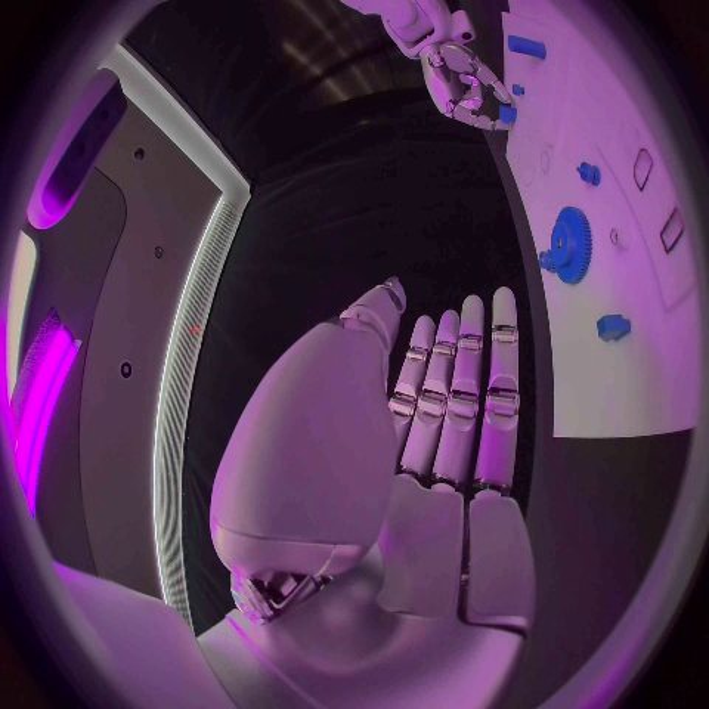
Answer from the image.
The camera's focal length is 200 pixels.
Give the depth of the spot at column 209, row 346 relative to the camera. Answer in inches.
42.1in
Checking: how far is the spot at column 285, row 331 from my camera right now? Answer in inches.
32.8in
Along the viewing direction, how far away is the spot at column 338, row 189? Answer in inches.
35.9in
